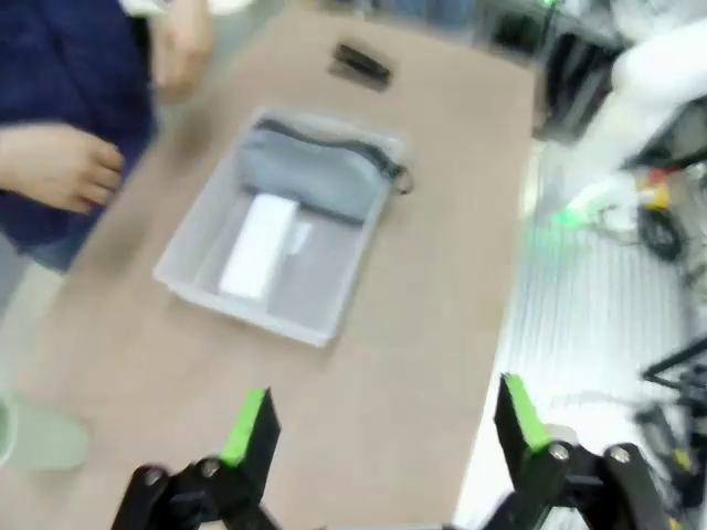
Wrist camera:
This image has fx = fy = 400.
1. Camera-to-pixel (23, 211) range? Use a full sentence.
Pixel (23, 211) has a depth from the camera of 449 millimeters.
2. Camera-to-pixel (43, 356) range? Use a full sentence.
Pixel (43, 356) has a depth from the camera of 432 millimeters.
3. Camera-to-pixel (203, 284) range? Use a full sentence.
Pixel (203, 284) has a depth from the camera of 497 millimeters.
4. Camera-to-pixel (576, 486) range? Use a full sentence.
Pixel (576, 486) has a depth from the camera of 84 millimeters.
